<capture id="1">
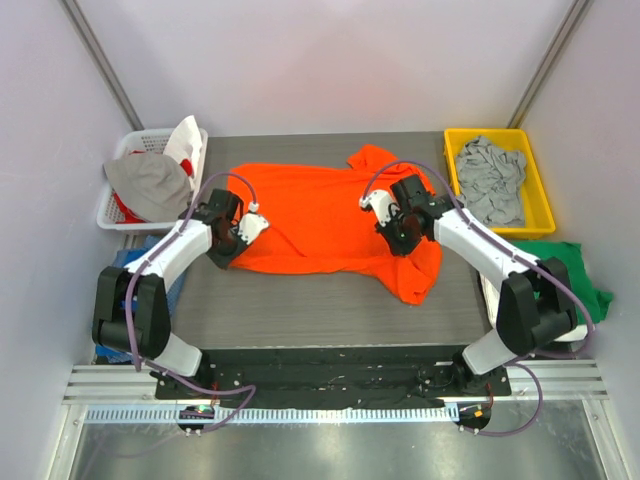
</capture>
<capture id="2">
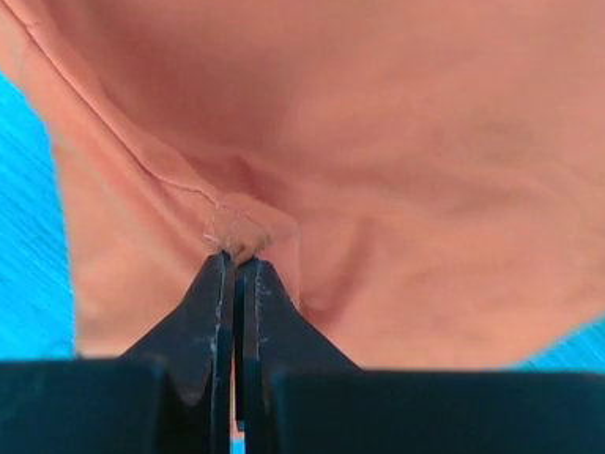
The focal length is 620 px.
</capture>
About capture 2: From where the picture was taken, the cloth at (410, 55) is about 21 centimeters away.
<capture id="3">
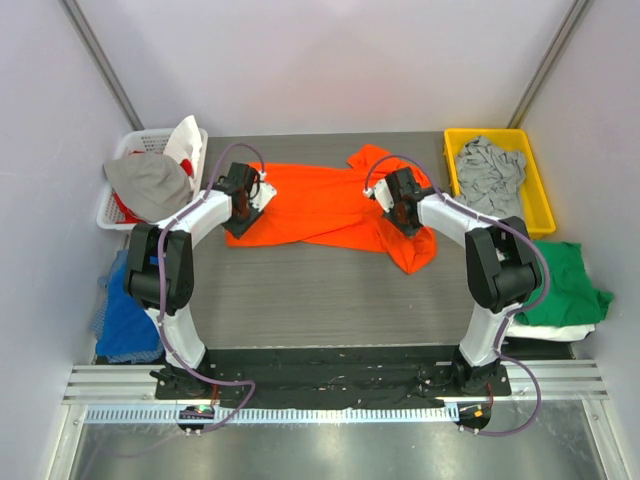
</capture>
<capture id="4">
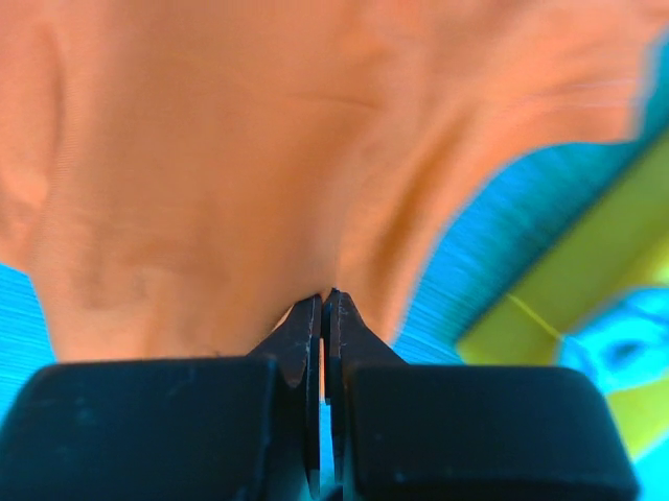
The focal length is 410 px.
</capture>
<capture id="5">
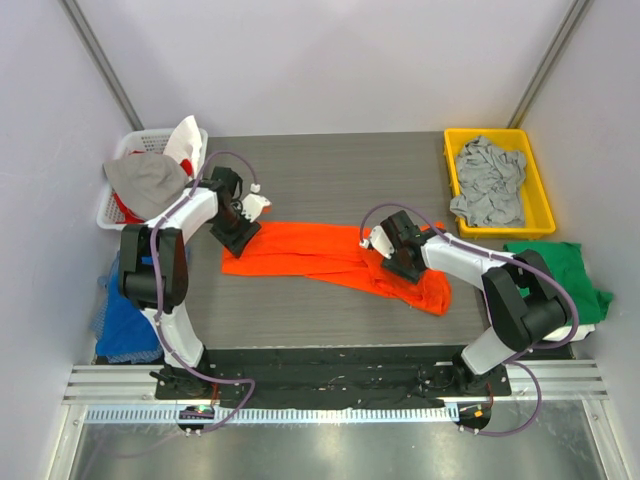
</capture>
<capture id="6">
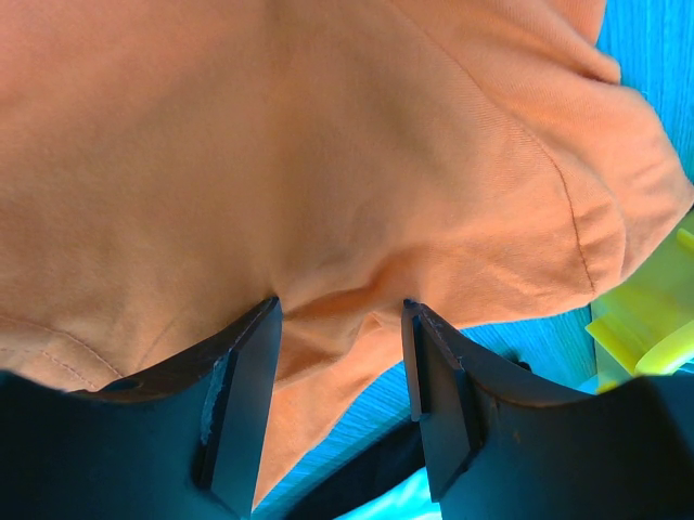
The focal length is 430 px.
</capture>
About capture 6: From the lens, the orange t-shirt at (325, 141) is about 12 centimeters away.
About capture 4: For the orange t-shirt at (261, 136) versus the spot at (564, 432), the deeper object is the orange t-shirt at (261, 136).
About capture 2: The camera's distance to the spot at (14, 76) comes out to 20 centimeters.
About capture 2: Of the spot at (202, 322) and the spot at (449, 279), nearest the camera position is the spot at (202, 322).
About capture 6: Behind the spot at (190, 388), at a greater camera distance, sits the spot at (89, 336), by 5 centimeters.
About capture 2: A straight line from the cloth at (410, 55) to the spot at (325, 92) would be 3 centimeters long.
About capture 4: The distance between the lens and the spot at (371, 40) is 14 centimeters.
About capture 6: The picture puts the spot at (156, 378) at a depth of 8 centimeters.
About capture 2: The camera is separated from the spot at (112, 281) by 24 centimeters.
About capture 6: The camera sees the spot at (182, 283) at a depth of 13 centimeters.
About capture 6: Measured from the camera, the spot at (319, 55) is 10 centimeters away.
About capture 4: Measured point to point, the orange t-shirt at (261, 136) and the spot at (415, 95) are 6 centimeters apart.
